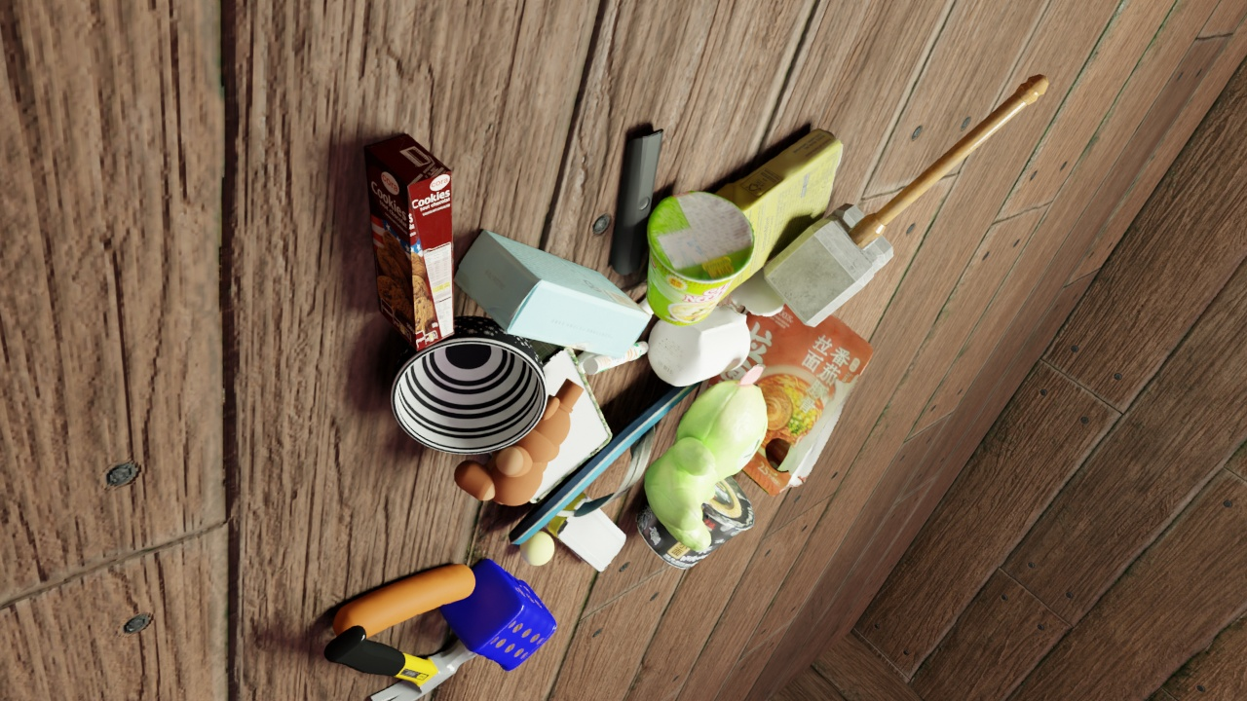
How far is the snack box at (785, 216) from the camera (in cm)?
92.8
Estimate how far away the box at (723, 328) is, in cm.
97.8
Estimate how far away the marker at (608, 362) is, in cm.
88.9
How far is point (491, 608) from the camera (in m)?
0.990
